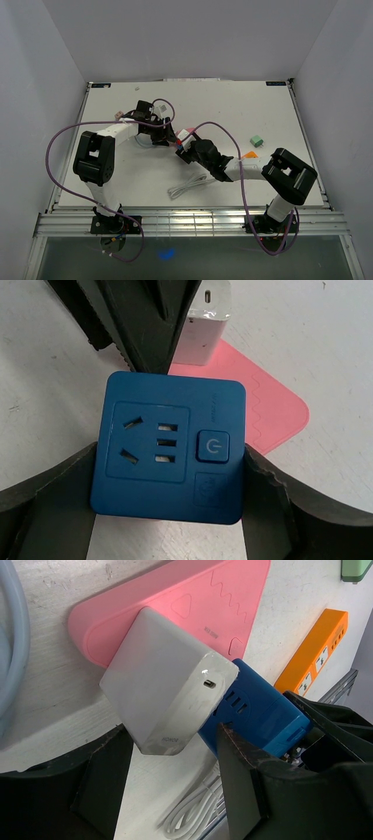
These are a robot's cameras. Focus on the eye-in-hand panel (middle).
How far from the camera would you say the blue socket cube seen at [168, 447] is in centimeters? Tell me briefly. Answer: Estimated at 12.2 cm.
How far from the camera would you say pixel [57, 455] is in centimeters? Tell me briefly. Answer: Estimated at 20.3 cm.
How far from the camera would you say pixel [70, 444] is in centimeters? Tell me briefly. Answer: Estimated at 20.7 cm.
How far from the camera would you say pixel [209, 345] is in centimeters? Tell me briefly. Answer: Estimated at 18.6 cm.
How far from the camera would you say pixel [76, 536] is in centimeters? Tell me briefly. Answer: Estimated at 11.1 cm.
How far from the camera would you say pixel [38, 352] is in centimeters? Tell me briefly. Answer: Estimated at 21.6 cm.
How far off is pixel [355, 424] from whoever took this picture in centimeters? Tell me briefly. Answer: I'd estimate 30.0 cm.
